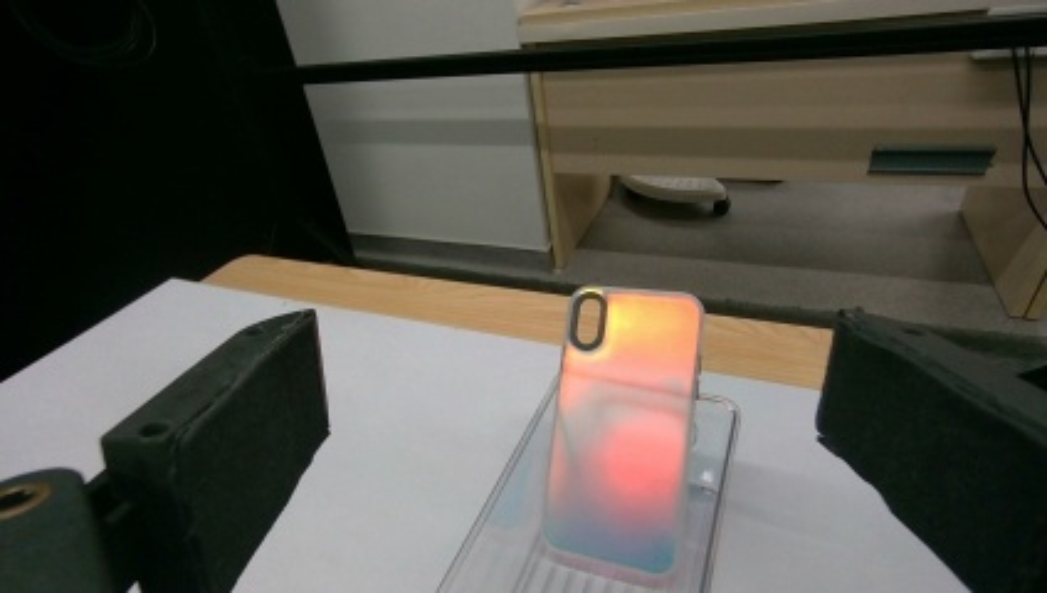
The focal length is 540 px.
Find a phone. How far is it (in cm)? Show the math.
Location: (616, 480)
Opposite edges: (555, 426), (690, 440)
Size in the image = sqrt((690 - 555)**2 + (440 - 426)**2) = 136 px
Real size ~ 7.1 cm
Distance = focal length * real size / size in the image = 540 * 7.1 / 136 = 28.2 cm
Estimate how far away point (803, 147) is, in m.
1.230
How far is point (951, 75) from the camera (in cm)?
104.1
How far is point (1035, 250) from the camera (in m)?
1.215
